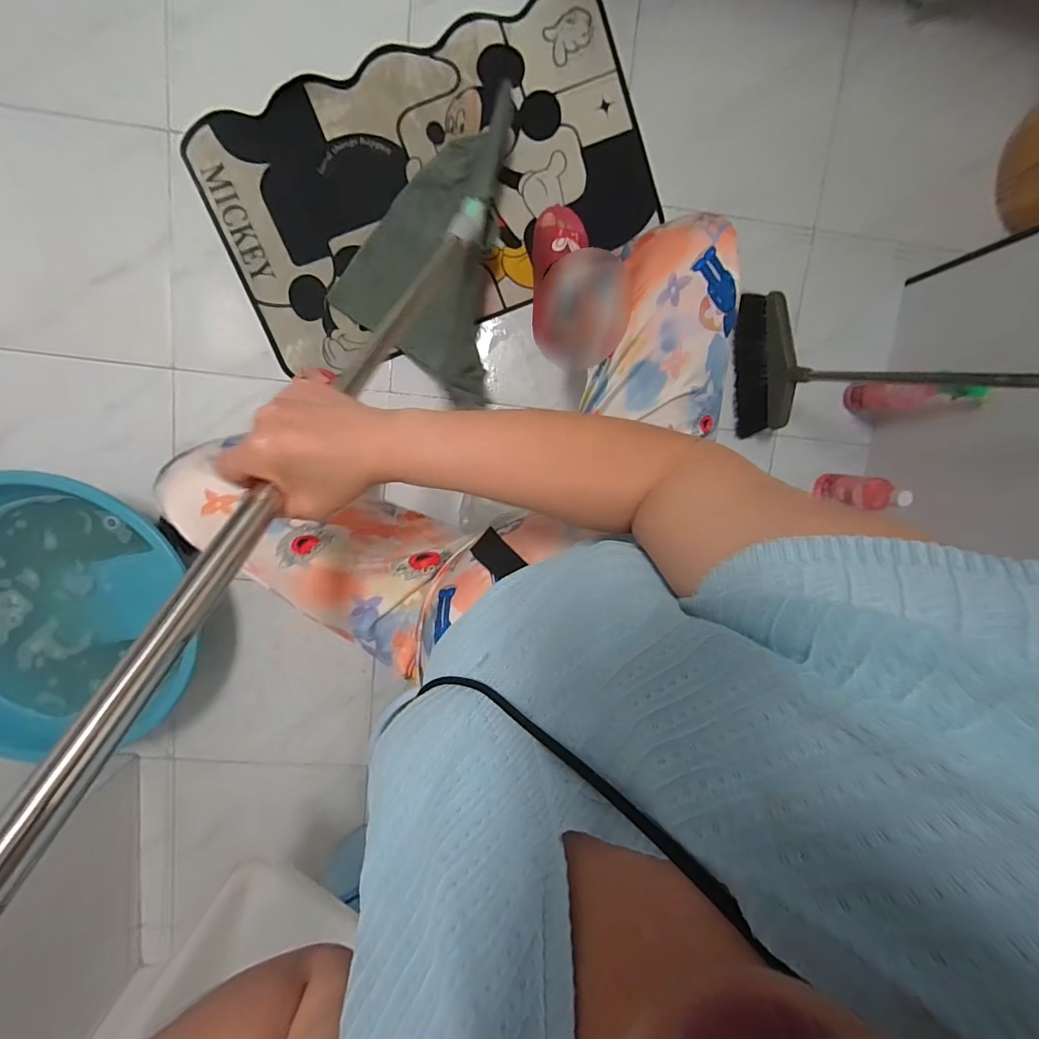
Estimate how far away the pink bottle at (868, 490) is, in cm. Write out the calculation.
Opposite edges: (812, 487), (913, 498)
Actual size ≈ 20.3 cm
Size in the image = sqrt((913 - 812)^2 + (498 - 487)^2) = 102 px
Focal length ≈ 450 px
Depth = focal length * actual size / size in the image = 450 * 20.3 / 102 = 89.6 cm
